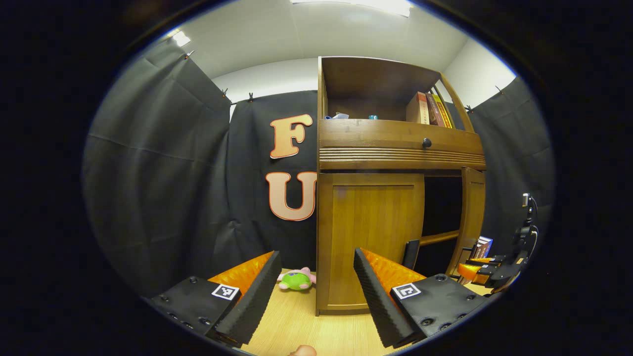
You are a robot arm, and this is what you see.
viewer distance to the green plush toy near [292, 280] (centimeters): 59.0
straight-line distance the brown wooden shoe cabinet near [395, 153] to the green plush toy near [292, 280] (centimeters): 71.8
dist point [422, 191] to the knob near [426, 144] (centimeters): 14.1
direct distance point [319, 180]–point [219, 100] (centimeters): 102.5
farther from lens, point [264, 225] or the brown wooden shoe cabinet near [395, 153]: point [264, 225]
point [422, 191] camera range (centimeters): 35.0
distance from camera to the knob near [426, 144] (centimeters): 32.8
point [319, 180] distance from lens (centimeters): 37.9
